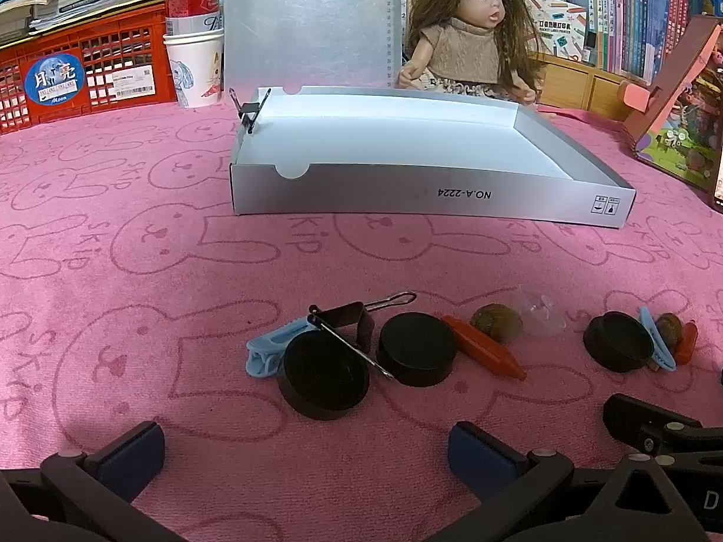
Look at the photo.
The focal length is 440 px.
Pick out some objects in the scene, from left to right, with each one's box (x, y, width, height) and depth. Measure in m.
- white paper cup: [164, 29, 60, 79], 0.448 m
- black binder clip: [229, 88, 43, 46], 0.341 m
- blue plastic clip: [246, 316, 69, 62], 0.169 m
- black round cap: [278, 330, 92, 90], 0.158 m
- black round cap: [377, 312, 80, 75], 0.176 m
- orange plastic carrot: [442, 316, 85, 64], 0.174 m
- brown nut: [470, 303, 53, 41], 0.183 m
- black round cap: [583, 311, 71, 62], 0.176 m
- blue plastic clip: [640, 306, 37, 66], 0.171 m
- brown nut: [656, 313, 27, 40], 0.181 m

